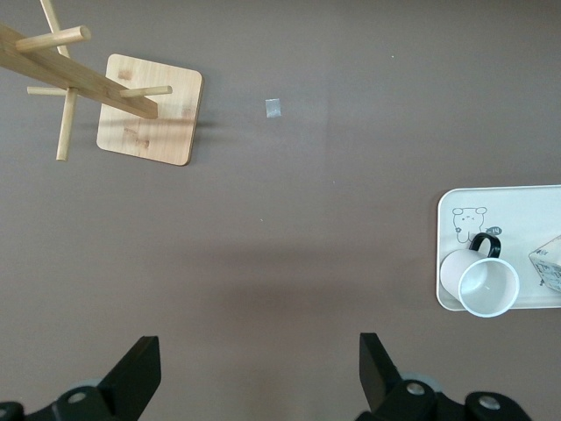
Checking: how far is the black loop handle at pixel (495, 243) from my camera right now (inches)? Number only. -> 20.9
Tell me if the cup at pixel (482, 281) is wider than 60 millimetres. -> Yes.
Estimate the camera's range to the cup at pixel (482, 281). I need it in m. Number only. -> 0.592
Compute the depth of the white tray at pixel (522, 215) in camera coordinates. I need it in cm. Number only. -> 59.2
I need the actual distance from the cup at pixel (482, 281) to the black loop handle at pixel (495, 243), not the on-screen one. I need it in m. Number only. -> 0.096
